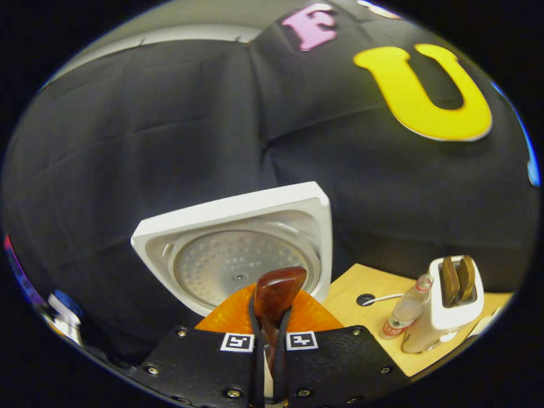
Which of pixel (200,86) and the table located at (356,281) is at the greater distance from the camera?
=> pixel (200,86)
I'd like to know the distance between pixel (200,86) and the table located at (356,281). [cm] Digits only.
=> 109.4
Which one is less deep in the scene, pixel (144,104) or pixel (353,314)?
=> pixel (353,314)
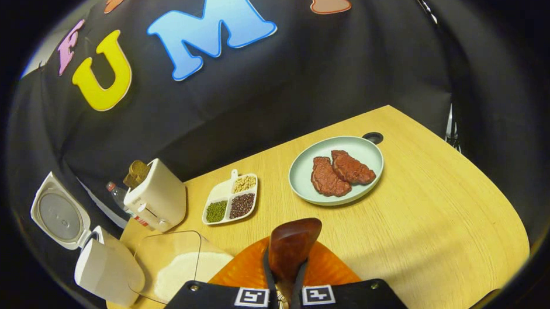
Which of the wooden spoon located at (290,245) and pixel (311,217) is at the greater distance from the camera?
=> pixel (311,217)
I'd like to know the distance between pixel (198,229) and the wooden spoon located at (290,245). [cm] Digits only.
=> 42.0
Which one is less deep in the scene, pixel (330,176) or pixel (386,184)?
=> pixel (386,184)
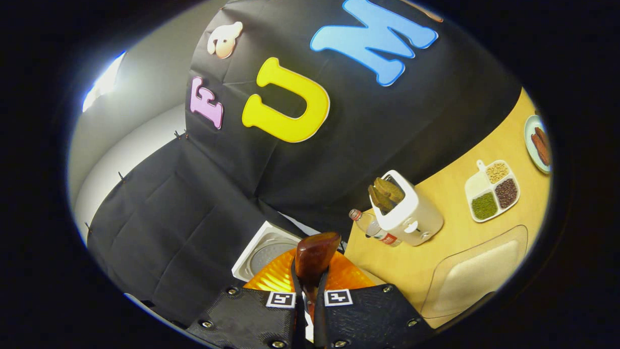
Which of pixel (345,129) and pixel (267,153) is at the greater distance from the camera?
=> pixel (267,153)
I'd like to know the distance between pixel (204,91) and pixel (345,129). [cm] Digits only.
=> 73.4
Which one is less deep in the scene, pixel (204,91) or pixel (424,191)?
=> pixel (424,191)
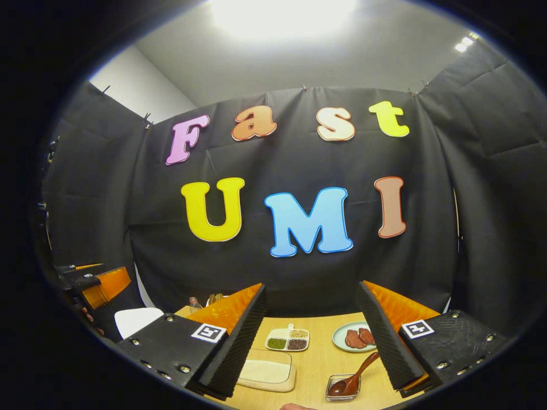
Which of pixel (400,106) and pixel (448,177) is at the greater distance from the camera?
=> pixel (400,106)
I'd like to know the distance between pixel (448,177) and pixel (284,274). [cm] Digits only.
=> 99.7
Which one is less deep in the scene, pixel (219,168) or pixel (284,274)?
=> pixel (284,274)
